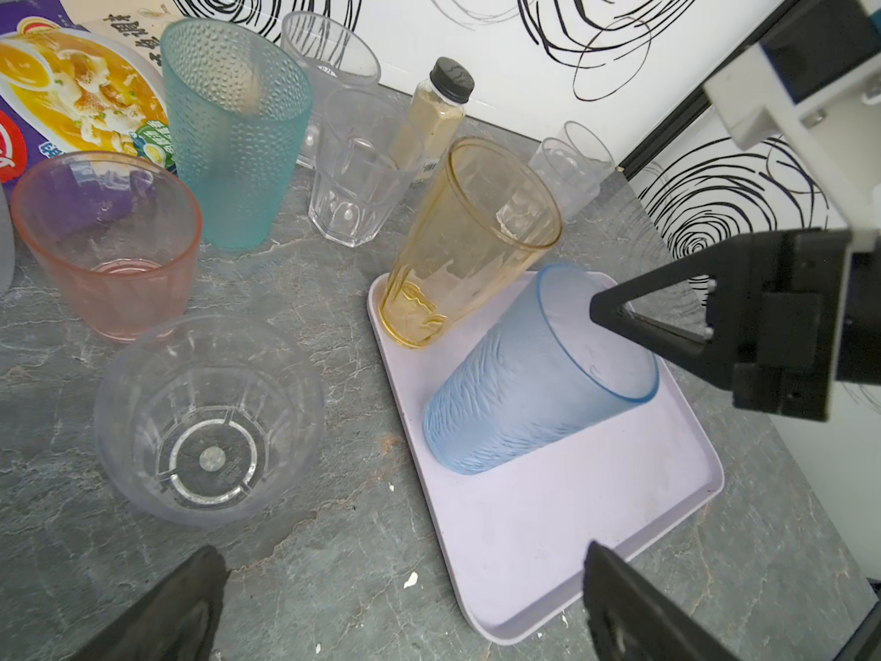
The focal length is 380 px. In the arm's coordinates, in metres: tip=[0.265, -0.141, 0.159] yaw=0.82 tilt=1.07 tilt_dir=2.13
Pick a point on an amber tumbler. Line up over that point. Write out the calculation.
Amber tumbler: at (471, 235)
Where the gripper would land: (281, 582)
Error right in the image: about 0.055 m
Error up in the image: about 0.154 m
Image right, in the arm's axes = (cos(yaw), sin(yaw)) = (cos(0.82), sin(0.82)) = (0.682, 0.731)
Image up, in the arm's axes = (-sin(yaw), cos(yaw)) = (-0.731, 0.682)
Move = error right * image right + error up * image up = 0.055 * (0.682, 0.731) + 0.154 * (-0.731, 0.682) = (-0.075, 0.145) m
New position = tip + move = (0.265, -0.141) + (-0.075, 0.145) = (0.190, 0.004) m
Distance to move = sqrt((-0.075)^2 + 0.145^2) = 0.163 m
Lined up before the move (within 0.02 m)? 0.163 >= 0.02, so no
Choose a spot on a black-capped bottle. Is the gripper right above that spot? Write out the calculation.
Black-capped bottle: at (436, 112)
Where the gripper would land: (281, 582)
Error right in the image: about 0.073 m
Error up in the image: about 0.365 m
Image right, in the arm's axes = (cos(yaw), sin(yaw)) = (cos(0.82), sin(0.82)) = (0.682, 0.731)
Image up, in the arm's axes = (-sin(yaw), cos(yaw)) = (-0.731, 0.682)
Move = error right * image right + error up * image up = 0.073 * (0.682, 0.731) + 0.365 * (-0.731, 0.682) = (-0.217, 0.302) m
New position = tip + move = (0.265, -0.141) + (-0.217, 0.302) = (0.048, 0.161) m
Distance to move = sqrt((-0.217)^2 + 0.302^2) = 0.372 m
Lined up (within 0.02 m)? 0.372 >= 0.02, so no
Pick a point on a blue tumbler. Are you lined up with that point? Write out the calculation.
Blue tumbler: at (529, 388)
Where the gripper would land: (281, 582)
Error right in the image: about 0.088 m
Error up in the image: about 0.076 m
Image right, in the arm's axes = (cos(yaw), sin(yaw)) = (cos(0.82), sin(0.82)) = (0.682, 0.731)
Image up, in the arm's axes = (-sin(yaw), cos(yaw)) = (-0.731, 0.682)
Move = error right * image right + error up * image up = 0.088 * (0.682, 0.731) + 0.076 * (-0.731, 0.682) = (0.004, 0.116) m
New position = tip + move = (0.265, -0.141) + (0.004, 0.116) = (0.269, -0.025) m
Distance to move = sqrt(0.004^2 + 0.116^2) = 0.116 m
Lined up (within 0.02 m)? 0.116 >= 0.02, so no
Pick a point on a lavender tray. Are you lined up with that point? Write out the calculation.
Lavender tray: at (570, 529)
Where the gripper would land: (281, 582)
Error right in the image: about 0.227 m
Error up in the image: about 0.035 m
Image right, in the arm's axes = (cos(yaw), sin(yaw)) = (cos(0.82), sin(0.82)) = (0.682, 0.731)
Image up, in the arm's axes = (-sin(yaw), cos(yaw)) = (-0.731, 0.682)
Move = error right * image right + error up * image up = 0.227 * (0.682, 0.731) + 0.035 * (-0.731, 0.682) = (0.129, 0.190) m
New position = tip + move = (0.265, -0.141) + (0.129, 0.190) = (0.394, 0.049) m
Distance to move = sqrt(0.129^2 + 0.190^2) = 0.230 m
Lined up (within 0.02 m)? 0.230 >= 0.02, so no
